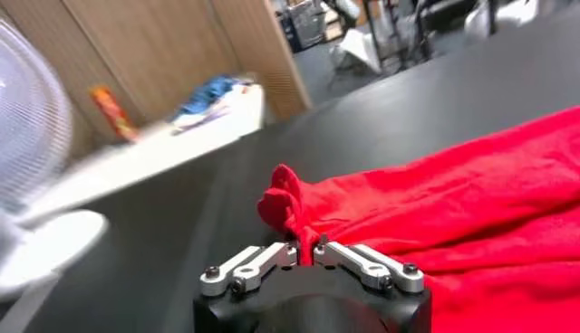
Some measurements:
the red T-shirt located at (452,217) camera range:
24.9cm.
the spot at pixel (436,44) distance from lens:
307.1cm.
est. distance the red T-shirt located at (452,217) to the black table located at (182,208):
36.4cm.
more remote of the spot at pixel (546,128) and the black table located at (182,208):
The black table located at (182,208).
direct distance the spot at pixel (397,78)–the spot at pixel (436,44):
305.9cm.
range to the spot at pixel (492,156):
27.6cm.
